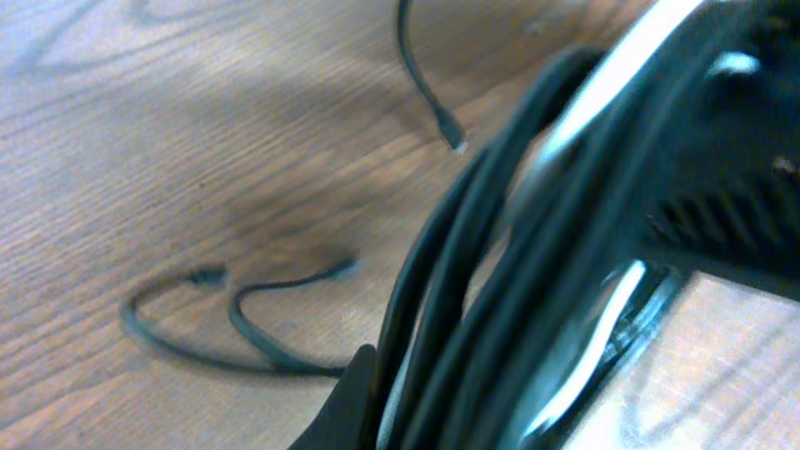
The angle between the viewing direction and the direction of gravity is 18°.
